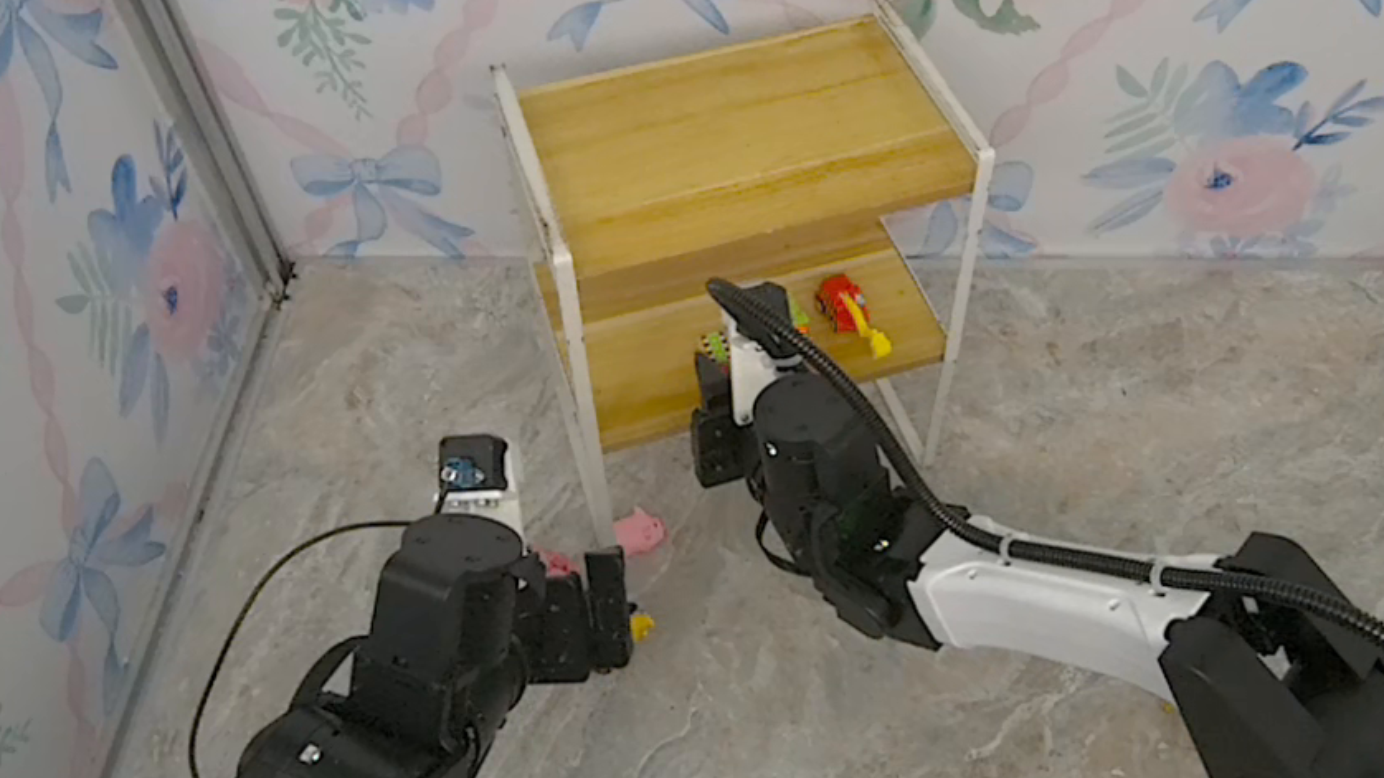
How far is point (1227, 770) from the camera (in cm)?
56.0
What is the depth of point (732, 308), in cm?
69.3
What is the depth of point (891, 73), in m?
0.91
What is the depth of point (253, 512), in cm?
105.7
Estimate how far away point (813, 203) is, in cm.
80.8
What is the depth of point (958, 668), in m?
0.96
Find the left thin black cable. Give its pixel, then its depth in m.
(308, 542), 0.615 m
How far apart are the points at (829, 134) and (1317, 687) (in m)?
0.48
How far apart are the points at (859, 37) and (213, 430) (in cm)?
71.4
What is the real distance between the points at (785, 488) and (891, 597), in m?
0.09
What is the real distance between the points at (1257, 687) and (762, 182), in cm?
44.8
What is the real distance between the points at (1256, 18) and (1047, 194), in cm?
24.8
